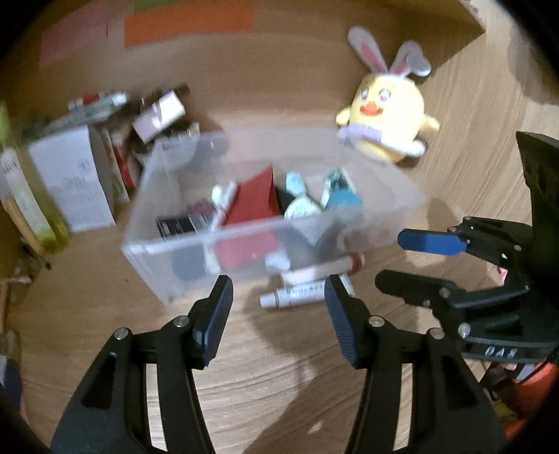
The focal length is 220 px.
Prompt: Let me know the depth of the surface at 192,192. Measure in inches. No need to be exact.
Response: ~10 inches

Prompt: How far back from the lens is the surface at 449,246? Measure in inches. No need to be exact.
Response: ~5 inches

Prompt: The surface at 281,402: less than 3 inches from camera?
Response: No

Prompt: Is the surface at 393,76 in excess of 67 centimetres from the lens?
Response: No

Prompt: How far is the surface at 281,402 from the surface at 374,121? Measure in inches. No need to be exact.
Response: ~15 inches

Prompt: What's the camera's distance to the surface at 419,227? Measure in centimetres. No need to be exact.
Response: ~25 centimetres

